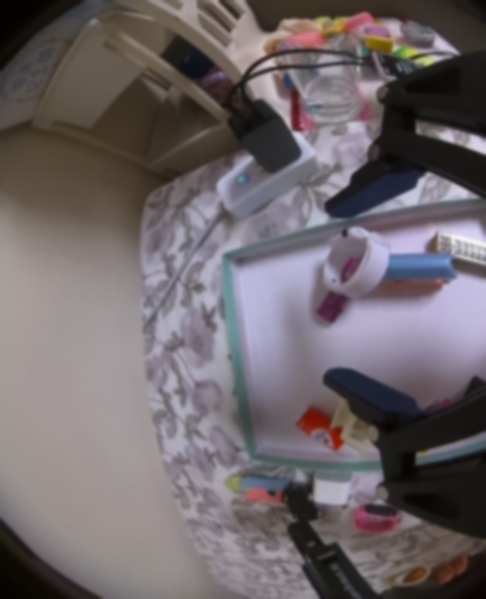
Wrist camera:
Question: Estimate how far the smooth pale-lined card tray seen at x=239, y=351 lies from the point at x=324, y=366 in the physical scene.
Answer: 8.8cm.

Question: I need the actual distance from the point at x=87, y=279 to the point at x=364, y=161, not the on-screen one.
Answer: 41.5cm.

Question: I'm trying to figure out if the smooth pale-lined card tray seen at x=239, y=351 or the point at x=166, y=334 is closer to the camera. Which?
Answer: The smooth pale-lined card tray seen at x=239, y=351.

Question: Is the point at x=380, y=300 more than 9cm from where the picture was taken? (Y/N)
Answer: Y.

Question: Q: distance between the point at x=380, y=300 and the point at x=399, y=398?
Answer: 13.9cm.

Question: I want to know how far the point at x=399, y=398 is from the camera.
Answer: 6.6cm.

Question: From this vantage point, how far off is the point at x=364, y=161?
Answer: 19.6cm.

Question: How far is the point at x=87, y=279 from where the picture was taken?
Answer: 28.9cm.

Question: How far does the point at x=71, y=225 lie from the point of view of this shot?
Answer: 26.1cm.

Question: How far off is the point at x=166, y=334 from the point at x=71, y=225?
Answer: 24.4cm.

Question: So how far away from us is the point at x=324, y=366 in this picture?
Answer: 21.0cm.

